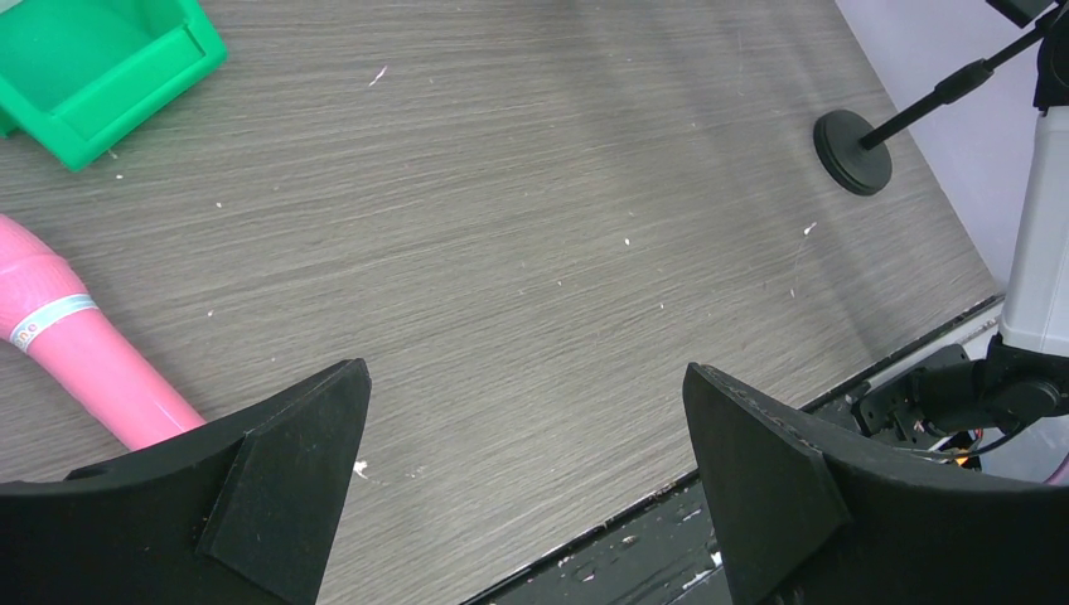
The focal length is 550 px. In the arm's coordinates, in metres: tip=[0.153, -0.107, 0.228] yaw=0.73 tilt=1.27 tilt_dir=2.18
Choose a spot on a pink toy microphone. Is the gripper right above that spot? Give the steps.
Pink toy microphone: at (53, 322)
Going straight down, the gripper lands at: (394, 452)
Offset right in the picture ≈ -0.175 m
Offset up in the picture ≈ 0.050 m
Picture right, in the arm's axes = (cos(yaw), sin(yaw)) = (cos(0.73), sin(0.73)) = (0.745, 0.667)
Picture up, in the arm's axes = (-sin(yaw), cos(yaw)) = (-0.667, 0.745)
Move = offset right × picture right + offset up × picture up = -0.175 × (0.745, 0.667) + 0.050 × (-0.667, 0.745) = (-0.164, -0.079) m
New position = tip + move = (0.153, -0.107) + (-0.164, -0.079) = (-0.011, -0.186) m
Length of the move = √((-0.164)² + (-0.079)²) = 0.182 m
Lined up (within 0.02 m)? 0.182 ≥ 0.02, so no
